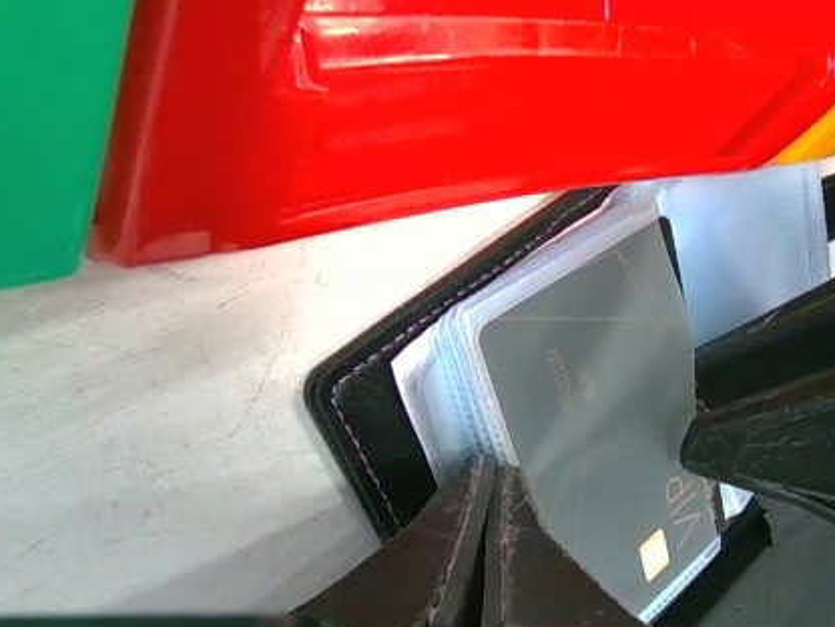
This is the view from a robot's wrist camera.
the grey credit card at (591,360) distance along gripper axis: 1.0 inches
distance from fingertips to the black card holder at (350,390): 1.4 inches
required lateral move for the grey credit card at (591,360): Right
